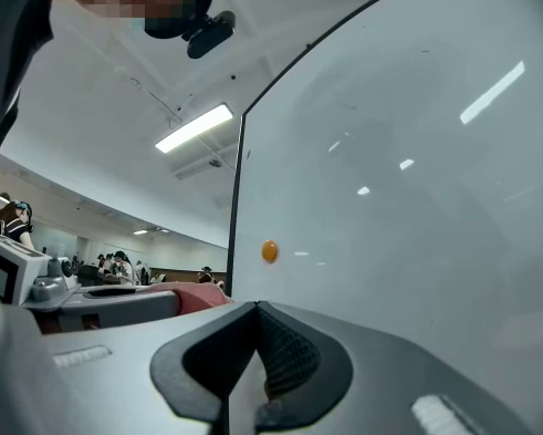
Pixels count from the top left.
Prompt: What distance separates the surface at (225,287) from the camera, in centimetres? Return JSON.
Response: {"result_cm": 32.4}

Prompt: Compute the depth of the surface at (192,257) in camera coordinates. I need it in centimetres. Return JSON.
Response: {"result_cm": 415.6}

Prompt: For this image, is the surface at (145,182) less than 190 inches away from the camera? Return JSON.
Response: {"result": true}

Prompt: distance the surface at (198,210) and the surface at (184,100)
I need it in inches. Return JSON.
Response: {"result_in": 95.3}

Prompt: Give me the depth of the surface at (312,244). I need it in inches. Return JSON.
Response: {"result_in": 7.9}

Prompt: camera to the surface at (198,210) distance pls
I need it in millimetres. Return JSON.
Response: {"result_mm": 3742}

